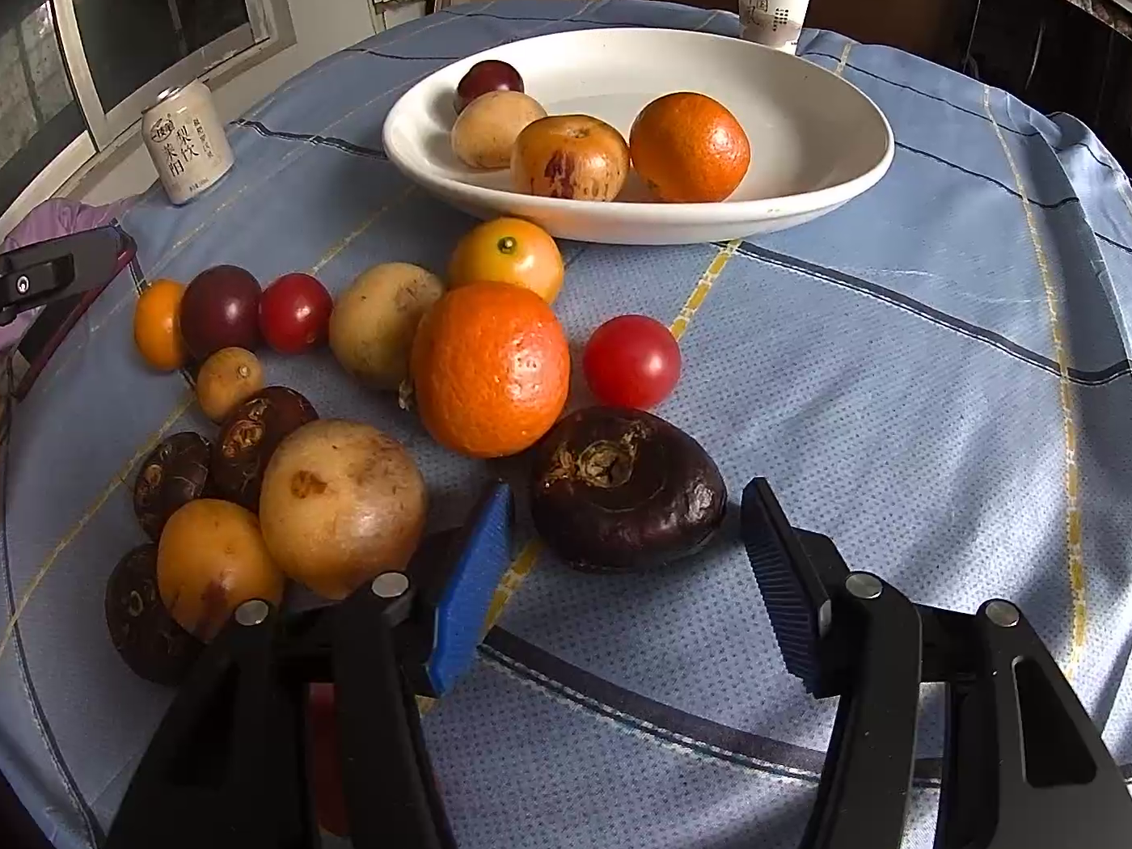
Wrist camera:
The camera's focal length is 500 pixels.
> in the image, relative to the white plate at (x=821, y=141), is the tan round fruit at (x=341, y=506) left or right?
left
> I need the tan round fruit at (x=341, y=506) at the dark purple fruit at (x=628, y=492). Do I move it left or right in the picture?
right
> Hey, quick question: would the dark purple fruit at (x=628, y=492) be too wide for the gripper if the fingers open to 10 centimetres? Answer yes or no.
No.
